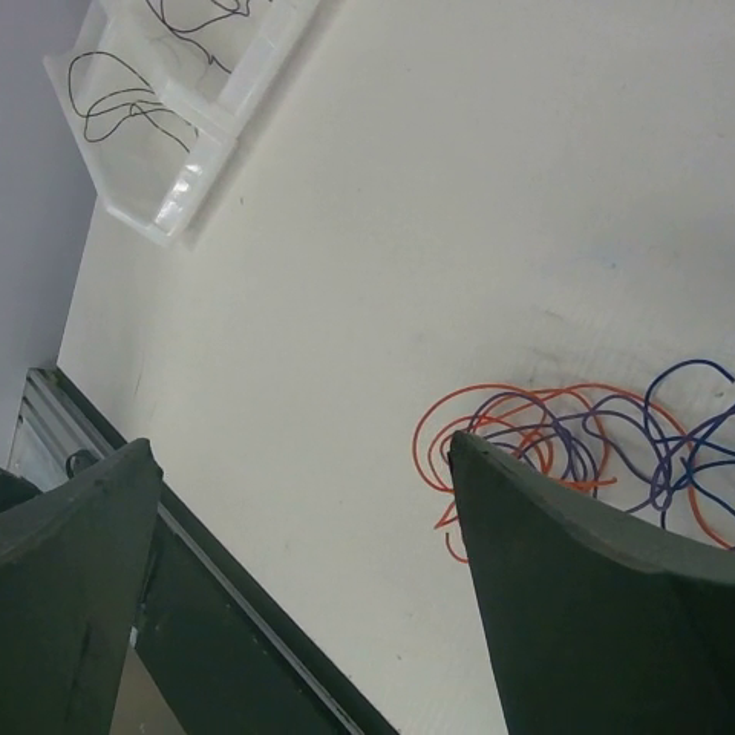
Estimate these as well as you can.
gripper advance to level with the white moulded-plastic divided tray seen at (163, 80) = 392 mm.
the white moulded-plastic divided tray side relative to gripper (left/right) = Left.
